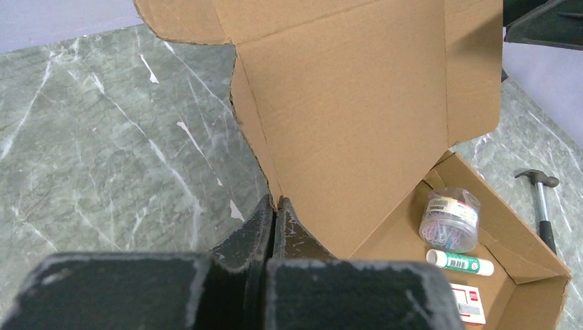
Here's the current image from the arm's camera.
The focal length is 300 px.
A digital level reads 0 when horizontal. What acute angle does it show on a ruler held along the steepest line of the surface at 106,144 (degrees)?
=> 0
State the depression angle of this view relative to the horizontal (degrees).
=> 59
